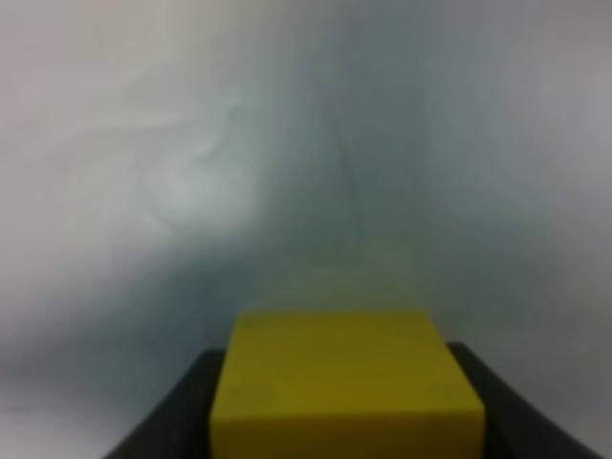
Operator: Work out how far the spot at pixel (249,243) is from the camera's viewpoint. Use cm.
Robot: 12.2
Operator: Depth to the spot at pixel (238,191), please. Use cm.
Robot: 12.0
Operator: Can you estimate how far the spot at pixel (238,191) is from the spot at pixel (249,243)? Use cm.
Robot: 1.1
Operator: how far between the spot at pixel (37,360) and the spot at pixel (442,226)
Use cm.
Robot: 9.0
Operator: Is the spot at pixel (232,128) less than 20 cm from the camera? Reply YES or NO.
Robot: YES
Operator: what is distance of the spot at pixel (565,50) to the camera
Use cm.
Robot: 10.9
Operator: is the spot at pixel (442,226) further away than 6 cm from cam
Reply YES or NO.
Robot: YES
